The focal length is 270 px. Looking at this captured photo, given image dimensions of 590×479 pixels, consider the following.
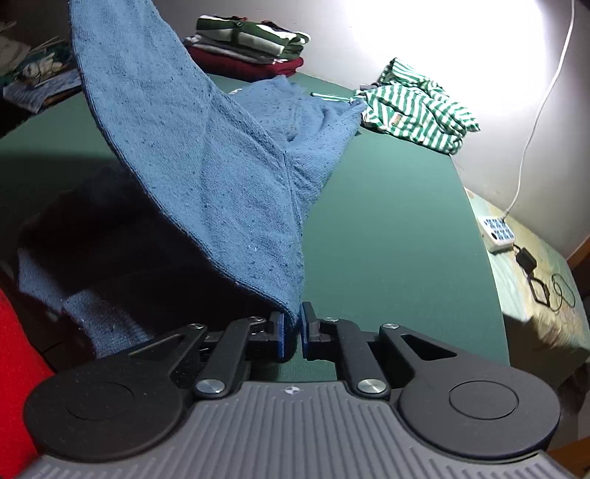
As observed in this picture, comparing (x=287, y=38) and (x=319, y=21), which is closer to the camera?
(x=287, y=38)

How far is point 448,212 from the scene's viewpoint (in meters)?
0.365

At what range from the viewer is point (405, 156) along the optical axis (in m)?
0.454

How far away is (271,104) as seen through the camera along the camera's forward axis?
40.5 cm

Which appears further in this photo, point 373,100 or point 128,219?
point 373,100

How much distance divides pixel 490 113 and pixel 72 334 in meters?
0.960

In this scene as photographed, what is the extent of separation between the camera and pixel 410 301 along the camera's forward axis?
0.767 ft

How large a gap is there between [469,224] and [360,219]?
0.698 ft

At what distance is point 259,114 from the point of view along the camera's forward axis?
1.182 feet

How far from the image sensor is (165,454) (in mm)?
32

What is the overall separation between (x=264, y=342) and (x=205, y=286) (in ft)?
0.295

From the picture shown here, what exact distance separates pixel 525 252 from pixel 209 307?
82.5cm

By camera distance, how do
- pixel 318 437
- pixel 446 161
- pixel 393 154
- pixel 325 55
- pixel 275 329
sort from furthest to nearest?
1. pixel 325 55
2. pixel 446 161
3. pixel 393 154
4. pixel 275 329
5. pixel 318 437

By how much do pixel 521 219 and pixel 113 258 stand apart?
3.815ft

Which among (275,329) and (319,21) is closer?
(275,329)

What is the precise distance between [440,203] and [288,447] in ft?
1.371

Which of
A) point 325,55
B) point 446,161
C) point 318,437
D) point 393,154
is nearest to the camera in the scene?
point 318,437

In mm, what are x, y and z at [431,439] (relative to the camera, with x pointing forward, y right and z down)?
(35, 25, 37)

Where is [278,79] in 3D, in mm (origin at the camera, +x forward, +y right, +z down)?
(476, -29, -313)

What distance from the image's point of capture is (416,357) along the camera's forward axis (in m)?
0.062

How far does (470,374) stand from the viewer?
0.168 feet

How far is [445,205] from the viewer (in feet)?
1.236

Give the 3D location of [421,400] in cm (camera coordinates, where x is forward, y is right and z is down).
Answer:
(4.6, 2.7, 3.5)
